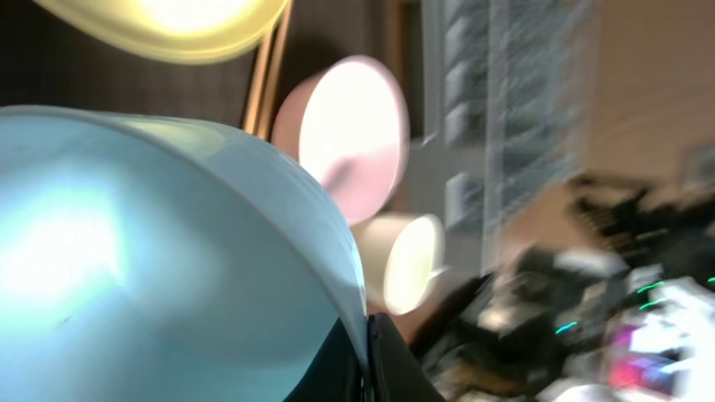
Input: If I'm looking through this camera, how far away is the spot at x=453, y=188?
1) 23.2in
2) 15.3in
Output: 2
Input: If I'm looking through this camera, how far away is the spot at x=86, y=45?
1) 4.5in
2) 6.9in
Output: 2
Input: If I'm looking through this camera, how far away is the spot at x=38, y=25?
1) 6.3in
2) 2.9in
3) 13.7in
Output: 1
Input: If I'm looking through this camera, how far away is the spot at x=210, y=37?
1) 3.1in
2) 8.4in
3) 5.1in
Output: 2
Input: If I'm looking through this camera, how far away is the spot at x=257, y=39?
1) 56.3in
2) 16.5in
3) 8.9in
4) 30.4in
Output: 3
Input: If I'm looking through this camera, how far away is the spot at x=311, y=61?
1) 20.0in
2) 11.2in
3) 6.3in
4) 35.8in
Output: 2
